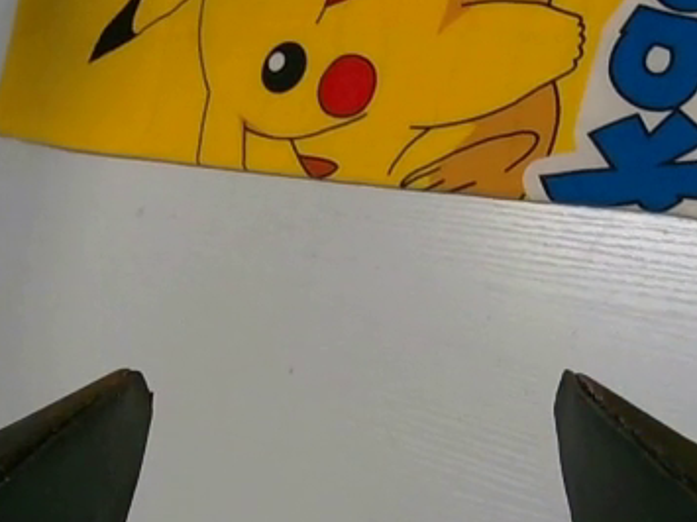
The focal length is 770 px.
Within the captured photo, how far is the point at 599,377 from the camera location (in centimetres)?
33.6

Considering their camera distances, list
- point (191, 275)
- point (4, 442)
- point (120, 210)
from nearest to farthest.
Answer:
1. point (4, 442)
2. point (191, 275)
3. point (120, 210)

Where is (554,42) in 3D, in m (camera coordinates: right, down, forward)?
(0.099, -0.104, 0.369)

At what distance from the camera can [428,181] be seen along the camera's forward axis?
38.7 cm

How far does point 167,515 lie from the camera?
43.2 centimetres

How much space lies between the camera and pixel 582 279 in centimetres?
34.7

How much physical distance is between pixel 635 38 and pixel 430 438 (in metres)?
0.210

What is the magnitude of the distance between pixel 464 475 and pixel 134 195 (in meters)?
0.262

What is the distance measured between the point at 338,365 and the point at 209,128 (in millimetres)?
163

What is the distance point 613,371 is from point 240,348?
0.654ft

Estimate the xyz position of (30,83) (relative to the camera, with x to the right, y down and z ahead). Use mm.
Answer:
(-214, -119, 534)

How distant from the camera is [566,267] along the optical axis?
0.351 meters

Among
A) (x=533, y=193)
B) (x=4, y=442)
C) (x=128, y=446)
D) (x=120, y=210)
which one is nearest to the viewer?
(x=4, y=442)

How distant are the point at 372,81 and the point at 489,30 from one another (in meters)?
0.067

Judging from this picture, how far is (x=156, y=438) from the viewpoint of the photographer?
1.455 ft

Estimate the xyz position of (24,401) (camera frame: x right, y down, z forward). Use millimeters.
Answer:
(-207, 90, 496)

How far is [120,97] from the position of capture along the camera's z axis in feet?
1.620

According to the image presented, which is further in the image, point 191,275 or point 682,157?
point 191,275

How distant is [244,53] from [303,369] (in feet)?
0.613

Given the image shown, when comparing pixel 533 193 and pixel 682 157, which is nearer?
pixel 682 157

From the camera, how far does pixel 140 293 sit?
465 mm

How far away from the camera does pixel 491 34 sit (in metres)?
0.385

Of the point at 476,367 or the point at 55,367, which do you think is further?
the point at 55,367
